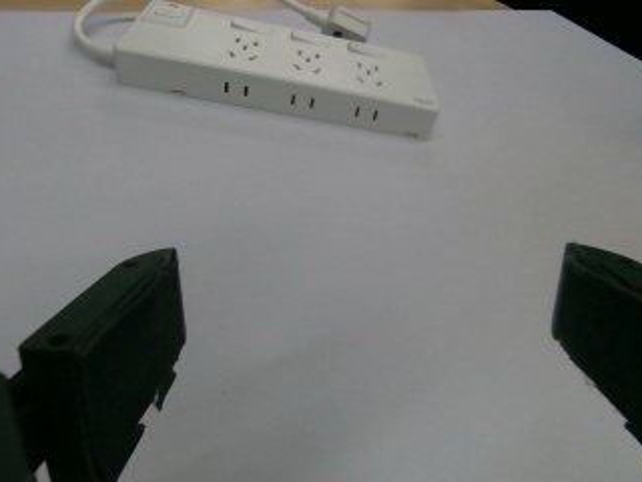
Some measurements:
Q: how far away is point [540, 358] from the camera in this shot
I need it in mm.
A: 199 mm
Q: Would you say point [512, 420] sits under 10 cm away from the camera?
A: no
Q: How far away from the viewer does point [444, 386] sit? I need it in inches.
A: 7 in
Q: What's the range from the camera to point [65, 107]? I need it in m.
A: 0.26 m
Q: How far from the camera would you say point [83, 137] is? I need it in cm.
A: 24 cm
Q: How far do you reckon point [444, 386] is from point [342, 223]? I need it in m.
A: 0.10 m
